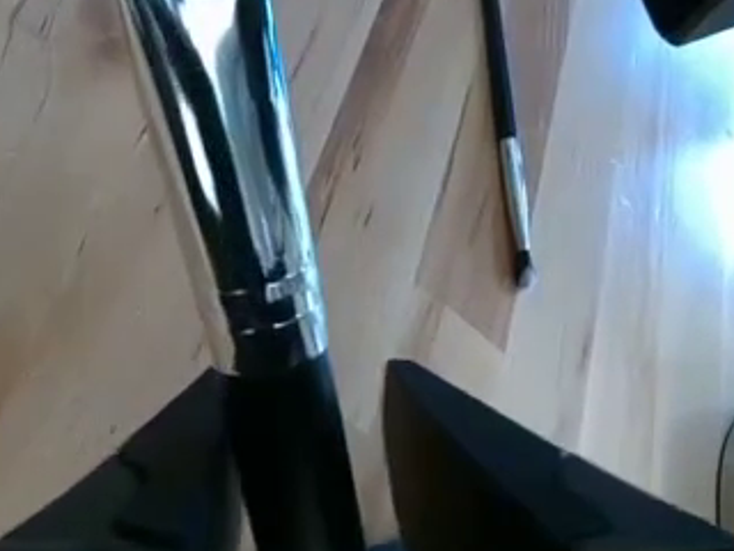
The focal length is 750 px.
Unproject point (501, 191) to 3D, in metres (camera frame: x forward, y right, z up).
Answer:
(0.265, 0.045, 0.029)

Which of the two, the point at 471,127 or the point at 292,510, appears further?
the point at 471,127

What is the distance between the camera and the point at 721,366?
0.35 meters

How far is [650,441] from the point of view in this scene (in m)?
0.29

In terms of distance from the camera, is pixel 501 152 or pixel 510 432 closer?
pixel 510 432

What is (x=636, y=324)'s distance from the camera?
309mm

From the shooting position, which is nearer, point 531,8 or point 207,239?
point 207,239

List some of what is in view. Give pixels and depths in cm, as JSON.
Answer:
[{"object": "dark handle", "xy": [290, 467], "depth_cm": 7.5}]

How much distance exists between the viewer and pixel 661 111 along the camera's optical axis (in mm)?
378

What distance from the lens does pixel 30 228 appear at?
142mm

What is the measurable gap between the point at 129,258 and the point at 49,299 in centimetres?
2.1

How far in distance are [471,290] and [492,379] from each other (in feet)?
0.09

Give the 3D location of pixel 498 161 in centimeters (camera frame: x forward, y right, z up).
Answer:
(26.8, 4.5, 4.0)

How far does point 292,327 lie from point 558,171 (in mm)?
241

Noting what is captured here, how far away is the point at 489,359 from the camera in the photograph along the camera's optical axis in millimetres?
238

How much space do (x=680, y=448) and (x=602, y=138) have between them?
0.417 ft

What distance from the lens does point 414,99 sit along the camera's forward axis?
24.2 centimetres

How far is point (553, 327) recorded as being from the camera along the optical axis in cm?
26.7
